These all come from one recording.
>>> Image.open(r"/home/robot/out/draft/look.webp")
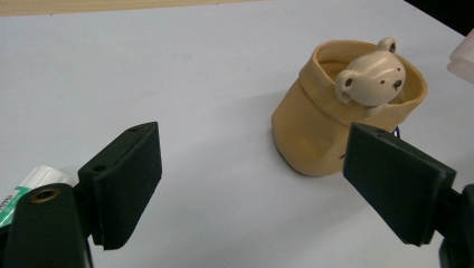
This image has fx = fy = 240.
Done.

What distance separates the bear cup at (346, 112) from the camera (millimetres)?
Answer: I'd estimate 137 mm.
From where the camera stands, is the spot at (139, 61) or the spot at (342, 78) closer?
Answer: The spot at (342, 78) is closer to the camera.
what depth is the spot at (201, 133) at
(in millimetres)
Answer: 198 mm, roughly.
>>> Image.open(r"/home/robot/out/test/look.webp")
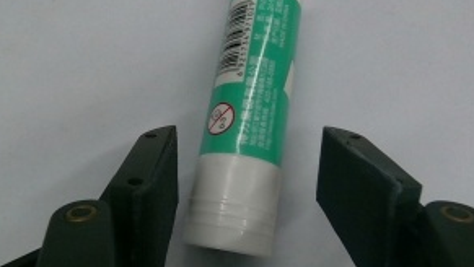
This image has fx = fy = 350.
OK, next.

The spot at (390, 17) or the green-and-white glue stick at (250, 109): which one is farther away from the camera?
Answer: The spot at (390, 17) is further.
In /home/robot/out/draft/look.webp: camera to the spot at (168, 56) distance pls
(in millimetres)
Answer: That's 251 mm.
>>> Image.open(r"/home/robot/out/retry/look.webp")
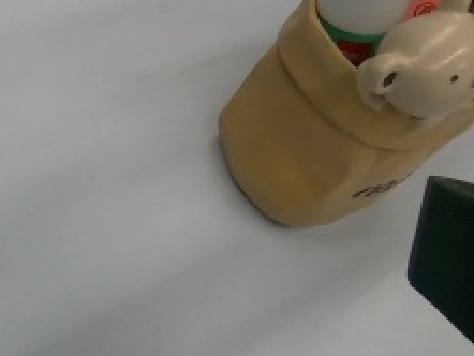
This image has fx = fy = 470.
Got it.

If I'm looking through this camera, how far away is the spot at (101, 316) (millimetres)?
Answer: That's 159 mm.
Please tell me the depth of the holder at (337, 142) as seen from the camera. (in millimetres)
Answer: About 159 mm.
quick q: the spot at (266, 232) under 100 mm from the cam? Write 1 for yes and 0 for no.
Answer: 0
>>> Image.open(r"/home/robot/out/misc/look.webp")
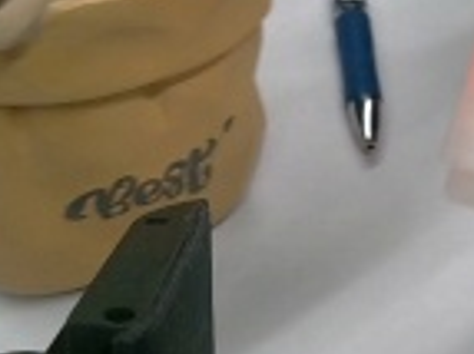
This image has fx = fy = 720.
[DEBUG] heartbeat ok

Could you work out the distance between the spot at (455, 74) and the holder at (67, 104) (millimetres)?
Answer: That's roughly 146 mm.
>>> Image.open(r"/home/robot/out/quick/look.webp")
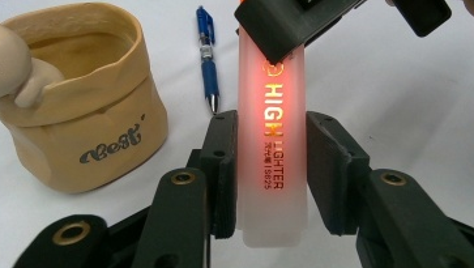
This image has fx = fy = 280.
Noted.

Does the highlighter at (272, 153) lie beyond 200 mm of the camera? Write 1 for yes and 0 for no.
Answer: 0
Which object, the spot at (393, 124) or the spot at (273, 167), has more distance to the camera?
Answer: That's the spot at (393, 124).
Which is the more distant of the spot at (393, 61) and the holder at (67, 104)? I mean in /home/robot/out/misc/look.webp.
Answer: Probably the spot at (393, 61).
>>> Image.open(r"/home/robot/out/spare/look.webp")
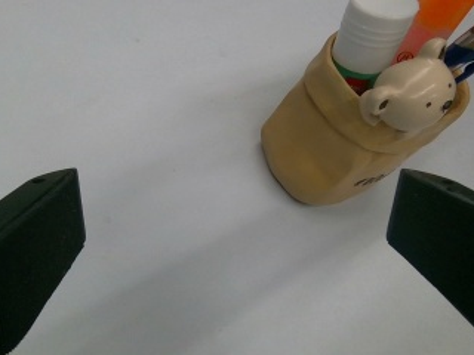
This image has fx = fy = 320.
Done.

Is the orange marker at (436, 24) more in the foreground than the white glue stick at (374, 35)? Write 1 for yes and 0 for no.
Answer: 0
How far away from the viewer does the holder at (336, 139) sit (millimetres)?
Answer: The holder at (336, 139) sits about 156 mm away.
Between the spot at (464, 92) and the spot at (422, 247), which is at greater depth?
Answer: The spot at (464, 92) sits farther back.
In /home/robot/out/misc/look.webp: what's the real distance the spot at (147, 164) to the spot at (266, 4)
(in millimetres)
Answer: The distance is about 39 mm.
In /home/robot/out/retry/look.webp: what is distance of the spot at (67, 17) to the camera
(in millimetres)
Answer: Somewhere near 220 mm.
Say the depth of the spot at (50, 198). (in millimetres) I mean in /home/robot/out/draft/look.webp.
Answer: Around 63 mm.
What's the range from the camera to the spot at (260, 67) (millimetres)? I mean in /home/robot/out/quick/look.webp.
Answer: It's 91 mm away.
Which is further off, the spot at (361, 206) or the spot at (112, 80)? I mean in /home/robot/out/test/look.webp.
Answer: The spot at (112, 80), by depth.
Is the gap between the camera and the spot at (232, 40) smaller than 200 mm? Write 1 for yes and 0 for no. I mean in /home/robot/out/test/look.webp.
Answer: 1
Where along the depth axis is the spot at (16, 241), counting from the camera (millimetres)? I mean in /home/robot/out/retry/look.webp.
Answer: About 161 mm from the camera.
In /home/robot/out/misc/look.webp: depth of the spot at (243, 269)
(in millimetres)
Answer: 180 mm.
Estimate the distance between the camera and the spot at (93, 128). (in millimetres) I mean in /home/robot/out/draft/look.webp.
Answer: 184 mm.
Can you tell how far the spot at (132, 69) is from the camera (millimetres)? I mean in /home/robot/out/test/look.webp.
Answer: Roughly 131 mm from the viewpoint.
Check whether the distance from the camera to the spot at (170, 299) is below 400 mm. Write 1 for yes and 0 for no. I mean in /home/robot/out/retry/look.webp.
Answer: 1
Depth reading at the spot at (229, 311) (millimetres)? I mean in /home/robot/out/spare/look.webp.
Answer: The camera is 160 mm from the spot at (229, 311).
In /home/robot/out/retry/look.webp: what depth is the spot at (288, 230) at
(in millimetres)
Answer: Roughly 203 mm from the viewpoint.
